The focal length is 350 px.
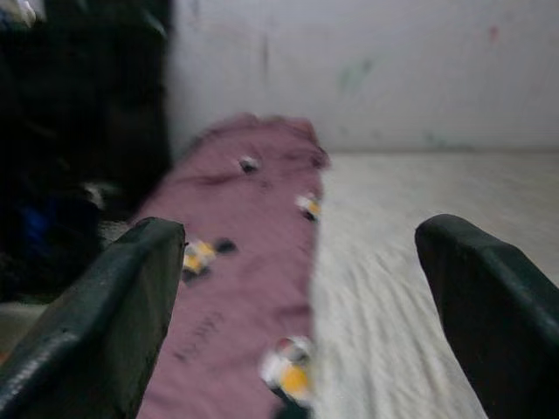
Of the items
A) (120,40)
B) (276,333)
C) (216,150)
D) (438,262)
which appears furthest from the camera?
(216,150)

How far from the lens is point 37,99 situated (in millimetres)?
931

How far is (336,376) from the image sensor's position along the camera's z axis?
0.461 metres

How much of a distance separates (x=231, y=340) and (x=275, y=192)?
47.8 centimetres

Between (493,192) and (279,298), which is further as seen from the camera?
(493,192)

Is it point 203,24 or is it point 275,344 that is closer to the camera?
point 275,344

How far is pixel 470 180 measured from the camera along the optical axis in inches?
38.71

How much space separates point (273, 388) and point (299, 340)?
81mm

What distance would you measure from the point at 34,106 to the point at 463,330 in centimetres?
114.0

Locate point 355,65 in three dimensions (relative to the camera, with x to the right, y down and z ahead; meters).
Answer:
(0.250, -0.461, 1.153)

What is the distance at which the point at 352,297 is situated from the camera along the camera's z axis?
0.593 metres

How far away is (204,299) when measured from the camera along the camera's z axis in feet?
1.912

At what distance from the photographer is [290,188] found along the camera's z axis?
93.1 centimetres

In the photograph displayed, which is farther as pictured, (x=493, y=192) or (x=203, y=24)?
(x=203, y=24)

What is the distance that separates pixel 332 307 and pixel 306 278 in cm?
7.3

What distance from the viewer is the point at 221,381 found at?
43.8 cm

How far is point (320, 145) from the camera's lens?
1276 mm

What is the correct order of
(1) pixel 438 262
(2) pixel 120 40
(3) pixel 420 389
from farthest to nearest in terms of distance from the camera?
(2) pixel 120 40
(3) pixel 420 389
(1) pixel 438 262

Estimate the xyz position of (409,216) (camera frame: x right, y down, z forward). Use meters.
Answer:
(0.301, 0.024, 0.821)

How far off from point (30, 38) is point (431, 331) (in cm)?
107.8

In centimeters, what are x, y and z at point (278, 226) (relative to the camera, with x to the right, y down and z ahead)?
(-0.2, 4.4, 77.6)

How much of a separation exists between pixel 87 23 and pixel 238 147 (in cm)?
49.2

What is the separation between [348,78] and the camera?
1173 mm
